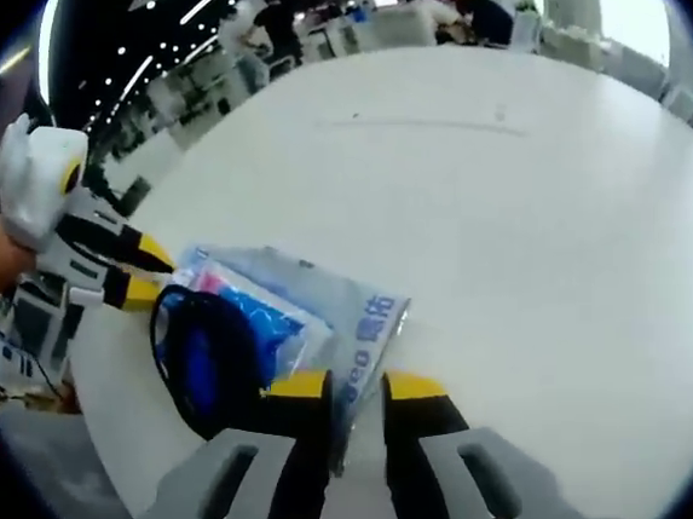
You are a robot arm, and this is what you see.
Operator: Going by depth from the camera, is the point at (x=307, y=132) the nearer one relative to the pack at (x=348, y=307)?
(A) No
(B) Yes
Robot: A
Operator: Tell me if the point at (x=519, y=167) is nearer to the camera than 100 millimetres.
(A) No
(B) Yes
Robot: A
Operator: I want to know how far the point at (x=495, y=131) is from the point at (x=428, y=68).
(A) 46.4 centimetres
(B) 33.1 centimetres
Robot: B
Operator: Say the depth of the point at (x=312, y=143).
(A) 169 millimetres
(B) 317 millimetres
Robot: B
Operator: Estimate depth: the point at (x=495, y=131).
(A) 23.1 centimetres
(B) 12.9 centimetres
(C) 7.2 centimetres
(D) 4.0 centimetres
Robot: A
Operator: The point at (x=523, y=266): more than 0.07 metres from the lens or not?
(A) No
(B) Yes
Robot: B
